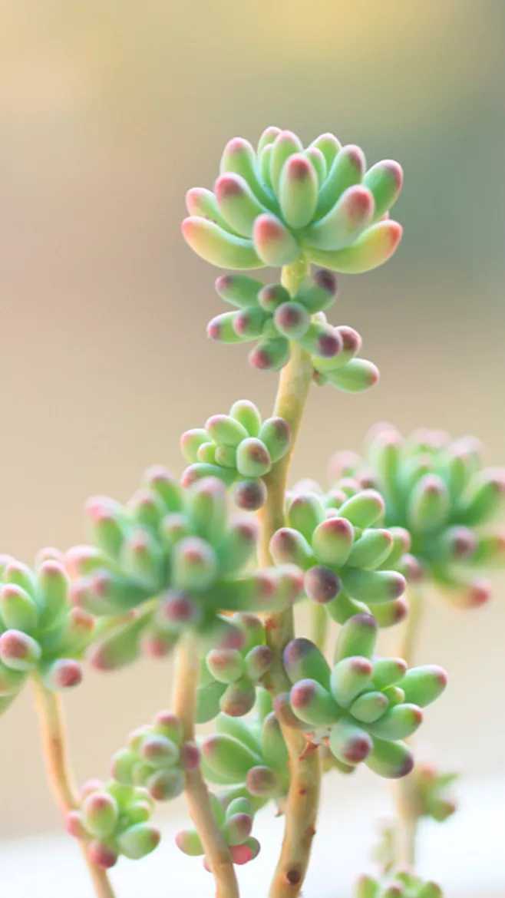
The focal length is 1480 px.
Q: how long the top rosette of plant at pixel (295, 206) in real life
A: That's around 3 cm.
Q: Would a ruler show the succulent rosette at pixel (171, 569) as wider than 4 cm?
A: no
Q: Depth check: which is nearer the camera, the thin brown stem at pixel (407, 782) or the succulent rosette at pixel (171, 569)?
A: The succulent rosette is the nearer one.
